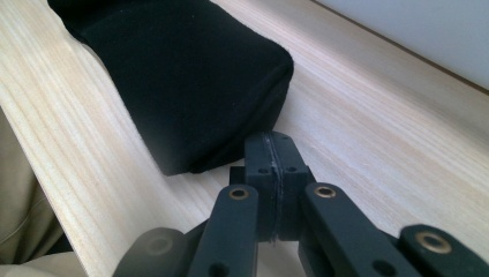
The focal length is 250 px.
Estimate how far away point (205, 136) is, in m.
0.098
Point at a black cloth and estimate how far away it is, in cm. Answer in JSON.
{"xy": [201, 73], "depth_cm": 12.4}
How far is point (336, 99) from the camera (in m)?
0.129
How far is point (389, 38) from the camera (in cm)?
14.0
